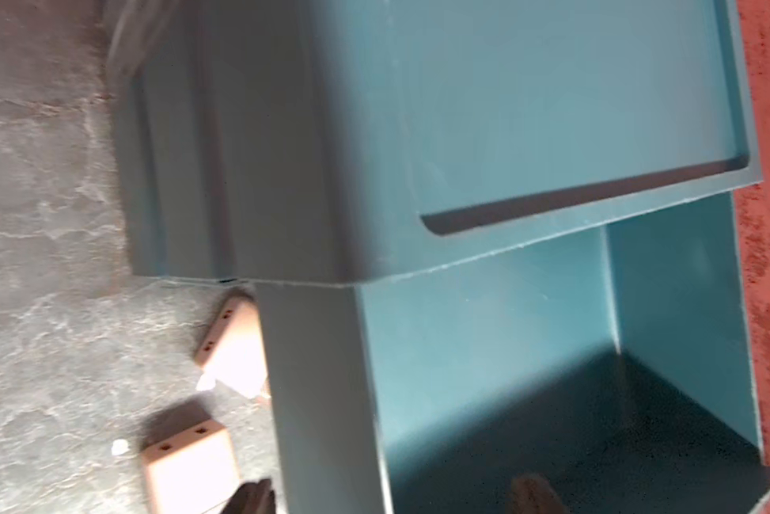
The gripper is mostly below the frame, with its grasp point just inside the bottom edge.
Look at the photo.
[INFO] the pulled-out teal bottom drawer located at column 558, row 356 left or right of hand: right
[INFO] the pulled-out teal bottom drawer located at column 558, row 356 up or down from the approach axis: down
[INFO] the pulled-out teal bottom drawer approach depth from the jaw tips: 11.8 centimetres
